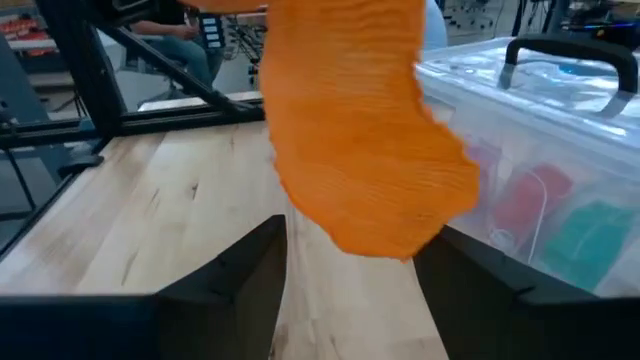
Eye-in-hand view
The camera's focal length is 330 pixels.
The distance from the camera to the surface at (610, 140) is 171 mm.
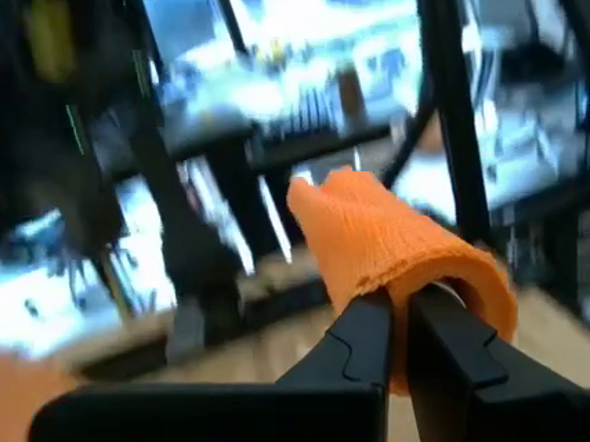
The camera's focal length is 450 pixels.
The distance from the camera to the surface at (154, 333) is 684 mm.
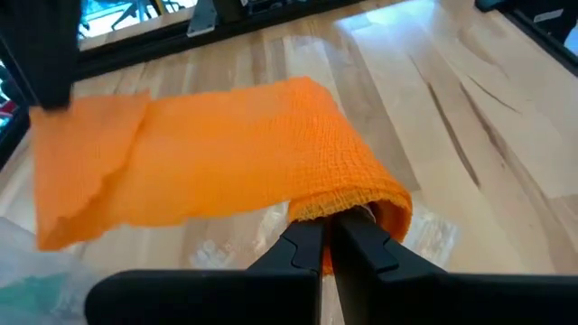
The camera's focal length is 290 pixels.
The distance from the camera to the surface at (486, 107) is 292 mm.
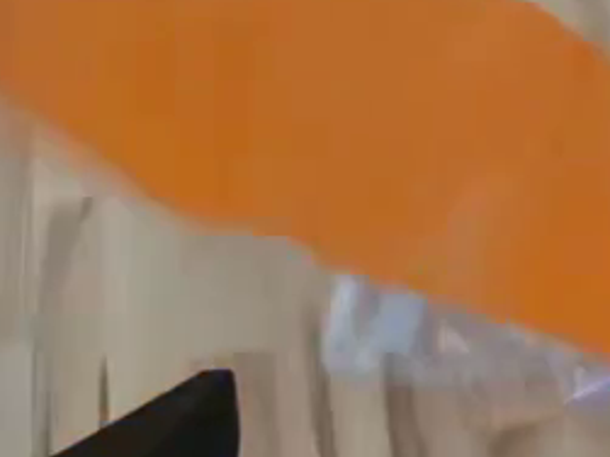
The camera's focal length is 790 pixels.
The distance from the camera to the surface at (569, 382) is 322 mm.
